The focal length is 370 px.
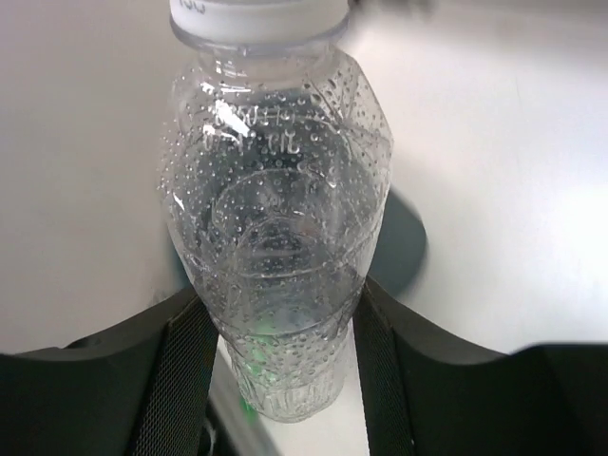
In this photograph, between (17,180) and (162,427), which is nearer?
(162,427)

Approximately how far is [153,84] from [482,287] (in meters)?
0.556

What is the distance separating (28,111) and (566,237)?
2.261ft

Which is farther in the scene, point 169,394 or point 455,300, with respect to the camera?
point 455,300

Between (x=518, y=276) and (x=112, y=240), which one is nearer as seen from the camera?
(x=518, y=276)

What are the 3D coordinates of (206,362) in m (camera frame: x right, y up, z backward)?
(-0.031, -0.041, -0.118)

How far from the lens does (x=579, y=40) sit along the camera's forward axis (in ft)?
1.404

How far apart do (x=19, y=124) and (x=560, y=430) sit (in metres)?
0.654

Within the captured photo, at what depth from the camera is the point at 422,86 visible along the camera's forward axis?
545 millimetres

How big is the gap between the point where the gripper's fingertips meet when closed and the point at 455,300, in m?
0.352

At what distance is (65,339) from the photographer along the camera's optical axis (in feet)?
2.439

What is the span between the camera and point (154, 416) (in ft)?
0.257

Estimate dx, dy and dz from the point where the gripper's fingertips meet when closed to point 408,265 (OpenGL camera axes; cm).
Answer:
(13.7, -2.3, -31.5)

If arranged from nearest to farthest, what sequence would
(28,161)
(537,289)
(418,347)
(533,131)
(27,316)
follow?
(418,347), (537,289), (533,131), (28,161), (27,316)

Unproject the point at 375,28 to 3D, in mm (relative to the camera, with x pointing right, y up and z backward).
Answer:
(122, 350, -630)

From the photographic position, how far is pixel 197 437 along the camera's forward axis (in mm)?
110

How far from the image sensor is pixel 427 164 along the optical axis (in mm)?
509

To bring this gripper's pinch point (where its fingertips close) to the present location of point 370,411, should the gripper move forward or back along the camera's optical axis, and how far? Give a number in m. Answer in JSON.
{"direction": "back", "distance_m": 0.038}

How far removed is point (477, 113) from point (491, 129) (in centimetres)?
3.3

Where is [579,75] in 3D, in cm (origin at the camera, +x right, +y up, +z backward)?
(31.3, 18.0, -41.8)

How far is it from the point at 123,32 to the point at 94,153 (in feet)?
0.611

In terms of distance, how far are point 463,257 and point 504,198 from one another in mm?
85

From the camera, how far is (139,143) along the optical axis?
0.618 metres

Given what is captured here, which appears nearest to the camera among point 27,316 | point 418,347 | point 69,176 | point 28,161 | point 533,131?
point 418,347

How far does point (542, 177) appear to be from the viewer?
0.417 meters

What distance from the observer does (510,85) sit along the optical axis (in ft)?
1.525

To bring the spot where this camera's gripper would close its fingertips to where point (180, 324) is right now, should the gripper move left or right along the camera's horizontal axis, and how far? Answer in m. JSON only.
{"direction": "left", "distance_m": 0.025}
